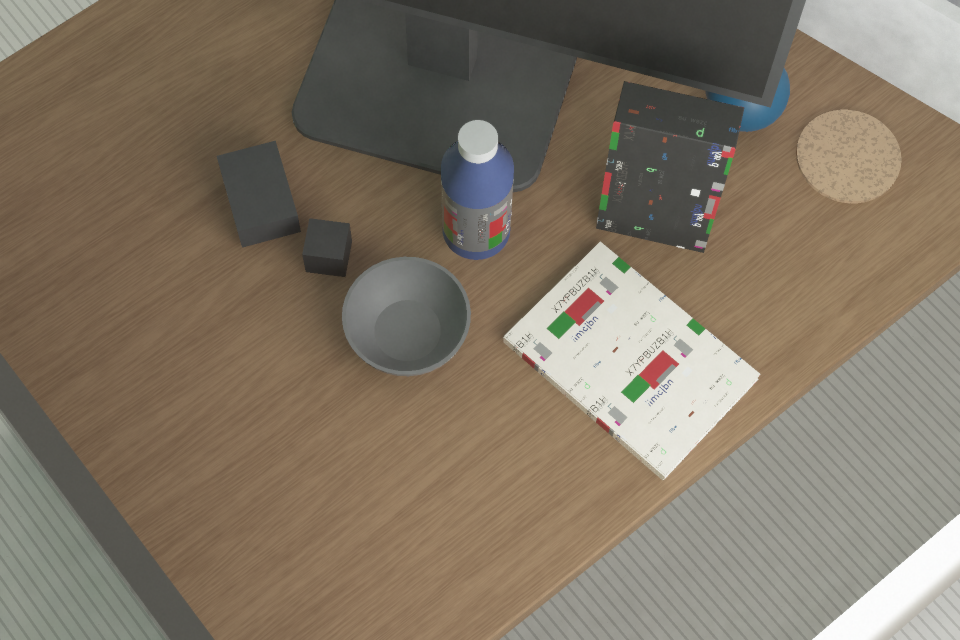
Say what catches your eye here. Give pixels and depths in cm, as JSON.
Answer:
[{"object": "book", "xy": [631, 360], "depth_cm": 133.6}, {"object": "bowl", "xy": [406, 316], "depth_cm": 135.7}]

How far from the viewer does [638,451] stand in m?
1.305

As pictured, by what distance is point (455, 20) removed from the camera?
1.343 metres

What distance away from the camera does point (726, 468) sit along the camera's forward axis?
2.003m

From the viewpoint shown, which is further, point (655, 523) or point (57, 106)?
point (655, 523)

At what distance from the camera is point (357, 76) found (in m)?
1.440

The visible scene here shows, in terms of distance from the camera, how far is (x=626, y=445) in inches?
51.66

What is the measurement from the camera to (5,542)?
6.422 ft

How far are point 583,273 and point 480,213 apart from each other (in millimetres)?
113

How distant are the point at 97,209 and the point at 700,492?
88.3 cm

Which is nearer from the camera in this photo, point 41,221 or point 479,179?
point 479,179

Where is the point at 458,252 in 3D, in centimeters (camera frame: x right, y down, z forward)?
(-1.8, -5.6, 137.9)

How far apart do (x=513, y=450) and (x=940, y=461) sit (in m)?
0.873

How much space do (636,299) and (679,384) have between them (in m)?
0.080

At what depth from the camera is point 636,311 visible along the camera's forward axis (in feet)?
4.439

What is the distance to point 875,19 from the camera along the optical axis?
139.9cm

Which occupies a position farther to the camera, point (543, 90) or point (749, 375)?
point (543, 90)

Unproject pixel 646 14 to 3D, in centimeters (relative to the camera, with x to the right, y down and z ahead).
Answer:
(12.5, -23.0, 125.8)
